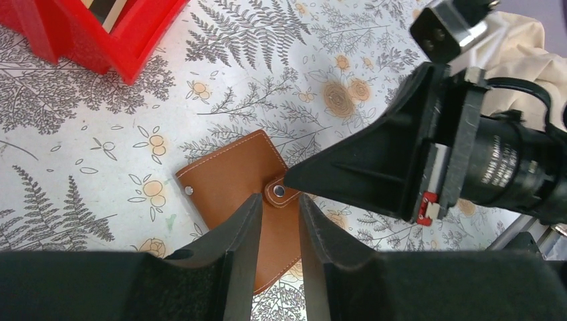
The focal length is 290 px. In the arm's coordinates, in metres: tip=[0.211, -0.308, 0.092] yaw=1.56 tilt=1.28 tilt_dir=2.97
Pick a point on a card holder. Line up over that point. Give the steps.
Card holder: pixel (243, 170)
Where the gripper would land: (229, 224)
Error right in the picture ≈ 0.003 m
Error up in the picture ≈ 0.038 m
Picture right, in the arm's axes = (cos(yaw), sin(yaw)) = (cos(1.56), sin(1.56)) = (0.011, 1.000)
Picture up, in the arm's axes = (-sin(yaw), cos(yaw)) = (-1.000, 0.011)
Move = error right × picture right + error up × picture up = 0.003 × (0.011, 1.000) + 0.038 × (-1.000, 0.011) = (-0.038, 0.003) m
Goal = tip + move = (0.211, -0.308) + (-0.038, 0.003) = (0.173, -0.305) m
Distance to move = √((-0.038)² + 0.003²) = 0.038 m
Lined up already (within 0.02 m)? 0.038 ≥ 0.02, so no
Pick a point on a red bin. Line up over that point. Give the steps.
Red bin: pixel (61, 29)
Where the gripper would land: (229, 224)
Error right in the picture ≈ -0.123 m
Error up in the picture ≈ 0.099 m
Picture right, in the arm's axes = (cos(yaw), sin(yaw)) = (cos(1.56), sin(1.56)) = (0.011, 1.000)
Picture up, in the arm's axes = (-sin(yaw), cos(yaw)) = (-1.000, 0.011)
Move = error right × picture right + error up × picture up = -0.123 × (0.011, 1.000) + 0.099 × (-1.000, 0.011) = (-0.100, -0.122) m
Goal = tip + move = (0.211, -0.308) + (-0.100, -0.122) = (0.111, -0.430) m
Distance to move = √((-0.100)² + (-0.122)²) = 0.158 m
Lined up already (within 0.02 m)? 0.158 ≥ 0.02, so no
